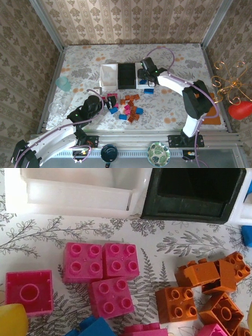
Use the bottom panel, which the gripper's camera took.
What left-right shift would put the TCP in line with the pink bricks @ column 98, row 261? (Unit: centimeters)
Left by 3.3 centimeters
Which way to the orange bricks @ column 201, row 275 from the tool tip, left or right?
Right
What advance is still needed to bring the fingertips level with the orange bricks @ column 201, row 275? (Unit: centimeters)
11.0 centimeters
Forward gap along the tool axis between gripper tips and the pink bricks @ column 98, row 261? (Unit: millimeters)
96 millimeters
